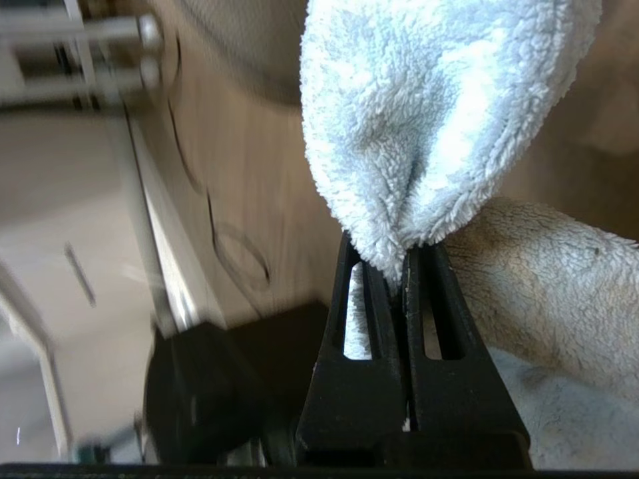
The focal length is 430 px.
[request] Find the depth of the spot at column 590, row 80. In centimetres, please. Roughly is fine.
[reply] 22 cm
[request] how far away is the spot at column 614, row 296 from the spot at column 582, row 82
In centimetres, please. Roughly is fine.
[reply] 16 cm
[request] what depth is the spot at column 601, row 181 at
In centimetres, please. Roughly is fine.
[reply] 22 cm
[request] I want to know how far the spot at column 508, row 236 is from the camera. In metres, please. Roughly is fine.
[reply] 0.12 m
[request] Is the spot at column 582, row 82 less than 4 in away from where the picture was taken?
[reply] no
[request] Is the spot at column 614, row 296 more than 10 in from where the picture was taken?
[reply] no
